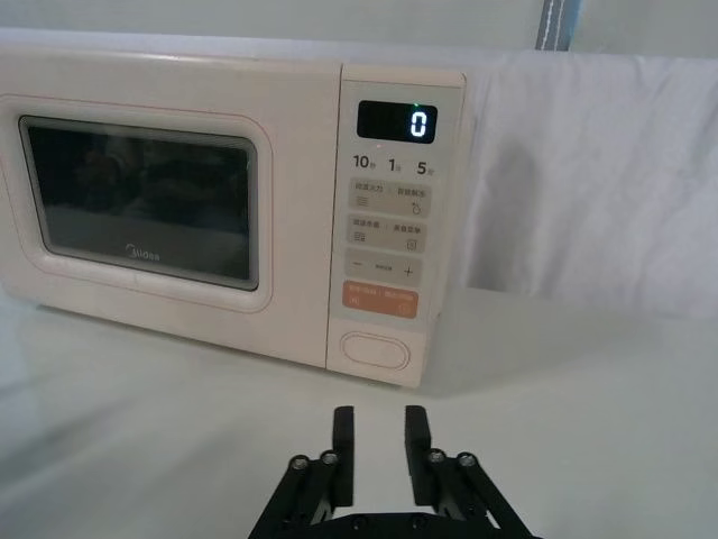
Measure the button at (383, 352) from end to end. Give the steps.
Physical size ≈ 5.8 cm
Edge pixels: (340, 344), (410, 357)
Size in pixels = √((410 - 340)² + (357 - 344)²) = 71 px
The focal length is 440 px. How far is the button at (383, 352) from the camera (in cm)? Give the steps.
Distance = focal length · physical size / size in pixels = 440 · 5.8 / 71 = 35.9 cm
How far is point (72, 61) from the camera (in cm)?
33.0
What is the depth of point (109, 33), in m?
0.791
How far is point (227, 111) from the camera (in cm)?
31.9
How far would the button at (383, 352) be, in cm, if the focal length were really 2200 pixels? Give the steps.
Distance = focal length · physical size / size in pixels = 2200 · 5.8 / 71 = 179.7 cm
